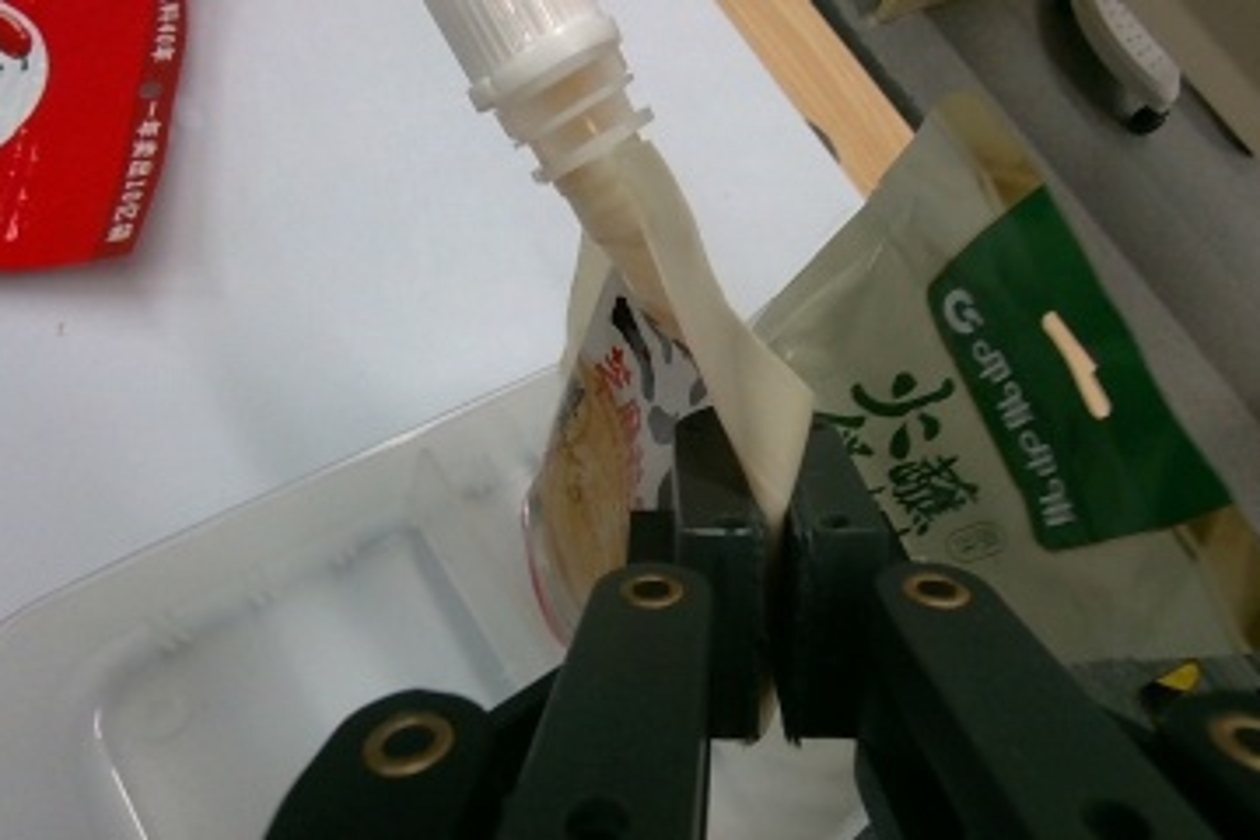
Along whichever side is longest, how long is the green label, in mm?
71mm or so.
